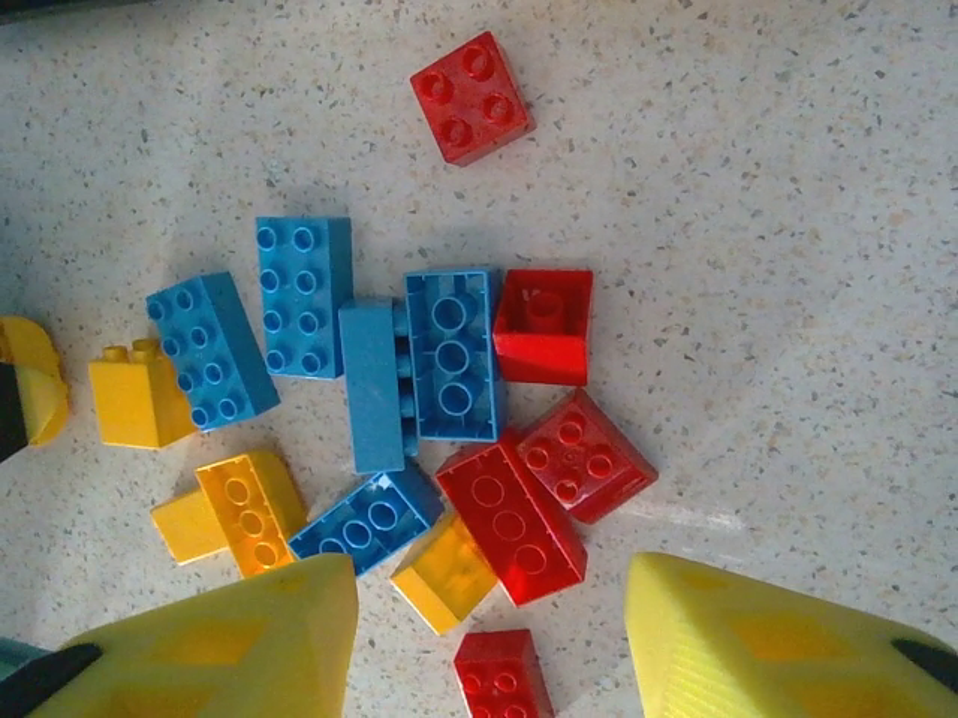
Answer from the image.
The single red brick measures 3.2 centimeters across.
